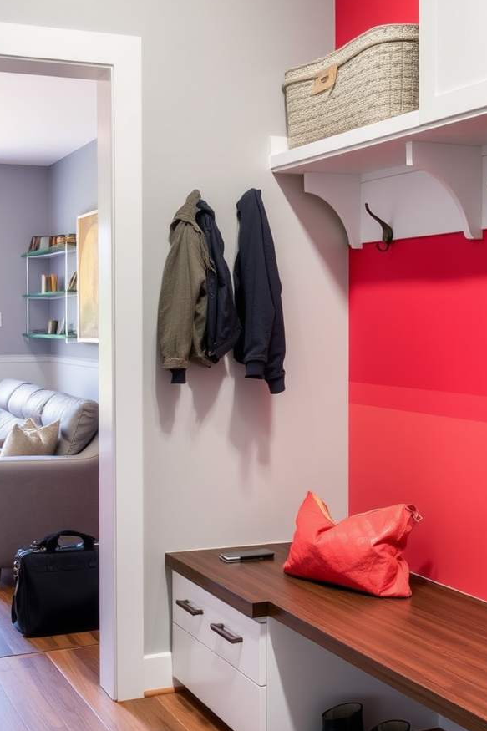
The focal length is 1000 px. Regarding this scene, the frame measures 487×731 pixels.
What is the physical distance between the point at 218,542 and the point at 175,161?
1.26 m

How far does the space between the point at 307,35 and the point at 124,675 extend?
221cm

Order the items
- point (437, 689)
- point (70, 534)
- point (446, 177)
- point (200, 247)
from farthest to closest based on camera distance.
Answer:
point (70, 534) > point (200, 247) > point (446, 177) > point (437, 689)

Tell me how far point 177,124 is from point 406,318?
96 centimetres

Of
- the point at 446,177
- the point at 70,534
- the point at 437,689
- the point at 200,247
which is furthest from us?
the point at 70,534

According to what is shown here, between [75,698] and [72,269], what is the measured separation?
447 cm

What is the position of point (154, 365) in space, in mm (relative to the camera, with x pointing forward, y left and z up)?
(3206, 288, 0)

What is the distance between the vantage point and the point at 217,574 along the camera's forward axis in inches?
117

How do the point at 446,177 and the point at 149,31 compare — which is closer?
the point at 446,177

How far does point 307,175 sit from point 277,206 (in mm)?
155

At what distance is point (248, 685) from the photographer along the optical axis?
9.01 feet

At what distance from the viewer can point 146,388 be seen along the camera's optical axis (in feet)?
10.5

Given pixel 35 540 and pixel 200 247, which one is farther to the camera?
pixel 35 540

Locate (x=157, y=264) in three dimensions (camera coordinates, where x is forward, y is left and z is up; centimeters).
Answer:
(320, 28, 33)

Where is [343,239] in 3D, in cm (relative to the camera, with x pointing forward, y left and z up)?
(344, -34, 43)

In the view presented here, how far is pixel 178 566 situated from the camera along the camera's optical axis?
10.4 ft

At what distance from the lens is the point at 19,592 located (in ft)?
13.0

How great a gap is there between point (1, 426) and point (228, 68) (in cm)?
406

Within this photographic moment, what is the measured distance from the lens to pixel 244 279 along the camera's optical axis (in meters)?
3.18

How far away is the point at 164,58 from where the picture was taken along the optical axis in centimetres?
319

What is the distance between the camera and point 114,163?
311cm

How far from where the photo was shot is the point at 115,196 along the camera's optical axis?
10.2ft

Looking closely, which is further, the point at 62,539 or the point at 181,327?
the point at 62,539
